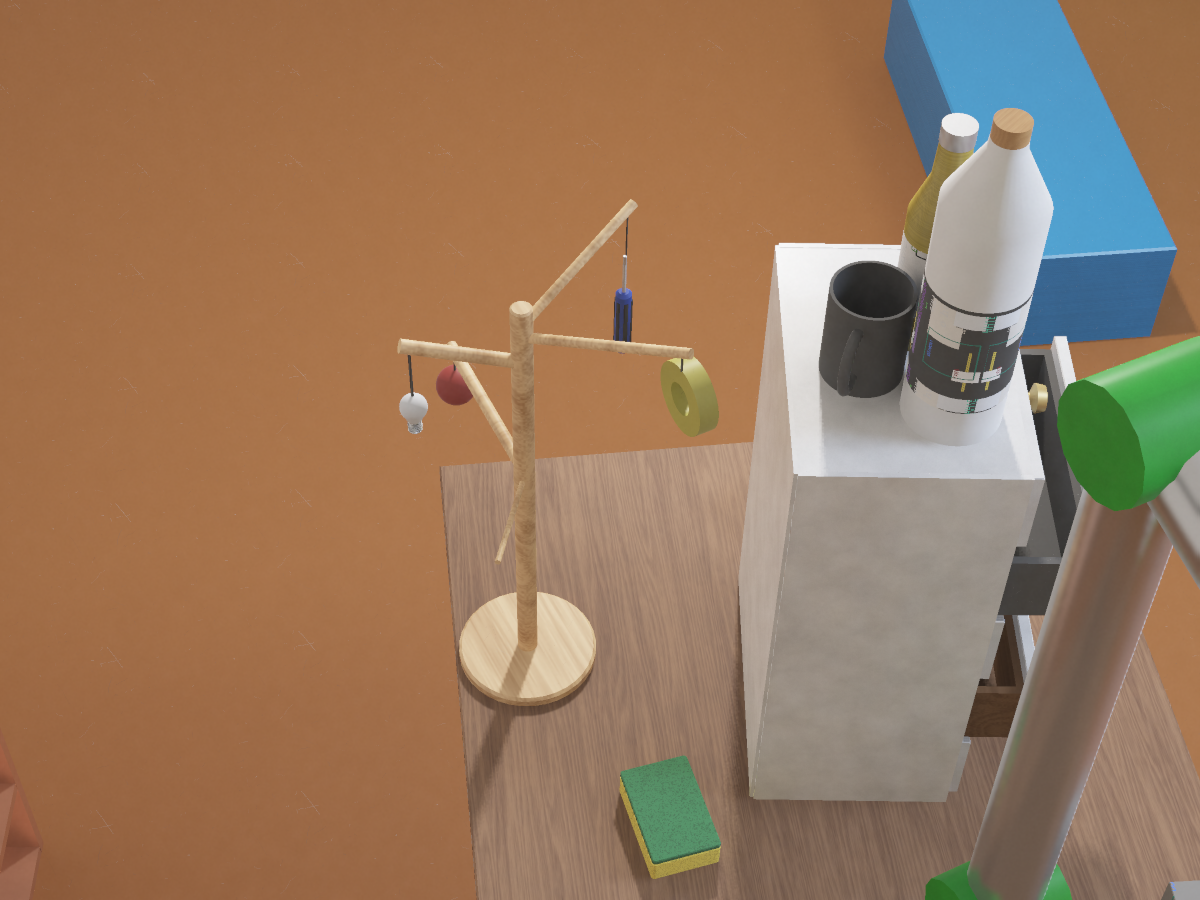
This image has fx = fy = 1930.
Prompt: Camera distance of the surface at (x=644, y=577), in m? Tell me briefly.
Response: I'd estimate 2.17 m.

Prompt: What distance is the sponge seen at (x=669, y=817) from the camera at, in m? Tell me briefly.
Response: It's roughly 1.92 m from the lens.

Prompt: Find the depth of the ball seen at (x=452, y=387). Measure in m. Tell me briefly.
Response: It's roughly 1.99 m from the lens.

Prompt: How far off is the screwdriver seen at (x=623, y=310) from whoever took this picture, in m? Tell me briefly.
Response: It's roughly 1.83 m from the lens.

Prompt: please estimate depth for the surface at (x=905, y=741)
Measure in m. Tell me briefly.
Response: It's 1.90 m away.

